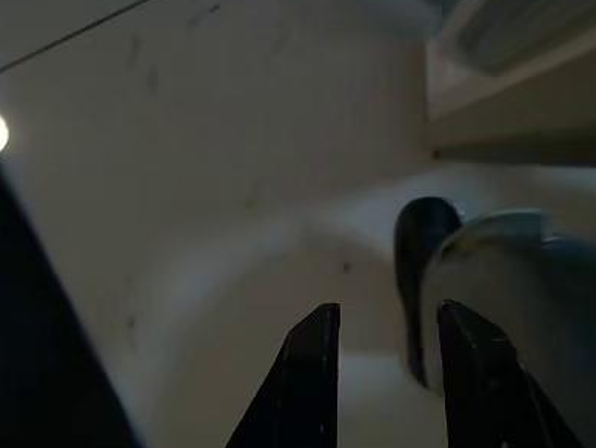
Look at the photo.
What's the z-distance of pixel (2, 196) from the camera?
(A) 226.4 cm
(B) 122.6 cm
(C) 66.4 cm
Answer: (C)
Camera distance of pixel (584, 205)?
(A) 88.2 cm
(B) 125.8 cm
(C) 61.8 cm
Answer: (C)
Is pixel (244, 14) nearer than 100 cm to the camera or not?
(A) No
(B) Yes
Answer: (B)
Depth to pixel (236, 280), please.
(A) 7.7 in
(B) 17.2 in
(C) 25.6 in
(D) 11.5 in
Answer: (C)
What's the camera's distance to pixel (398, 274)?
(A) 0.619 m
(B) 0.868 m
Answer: (A)
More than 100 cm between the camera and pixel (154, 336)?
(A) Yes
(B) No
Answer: (B)
